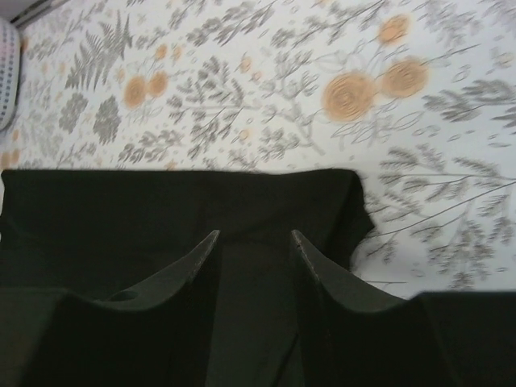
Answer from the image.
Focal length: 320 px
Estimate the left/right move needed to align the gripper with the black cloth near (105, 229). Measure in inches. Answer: 7.3 inches to the left
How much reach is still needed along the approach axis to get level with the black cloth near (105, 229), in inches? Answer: 5.3 inches
